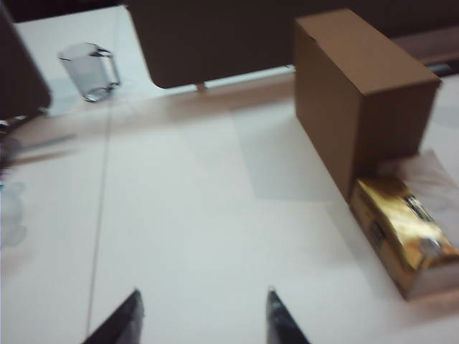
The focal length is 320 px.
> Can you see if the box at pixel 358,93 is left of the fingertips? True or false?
False.
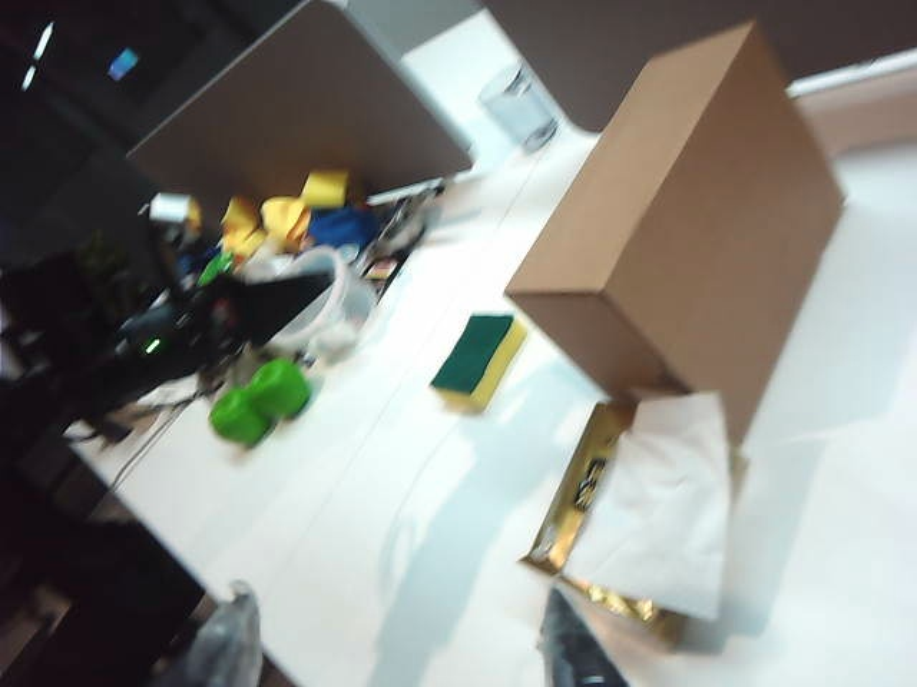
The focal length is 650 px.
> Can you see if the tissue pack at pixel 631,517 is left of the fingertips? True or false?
False.
